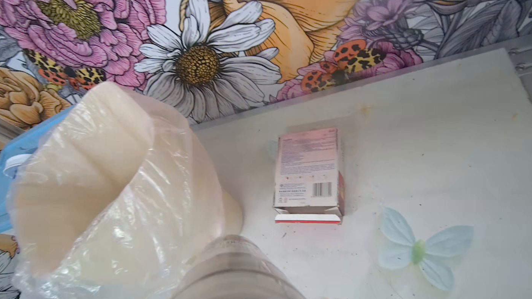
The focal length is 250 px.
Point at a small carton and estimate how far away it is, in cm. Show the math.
Position in the image: (310, 182)
Edges: (308, 222), (310, 130)
Apparent size = sqrt((310 - 308)^2 + (222 - 130)^2) = 92 px
True size ≈ 15.0 cm
Depth = focal length * true size / apparent size = 250 * 15.0 / 92 = 40.8 cm
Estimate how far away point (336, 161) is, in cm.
40.2
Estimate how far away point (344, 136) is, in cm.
45.8
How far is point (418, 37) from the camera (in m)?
0.439
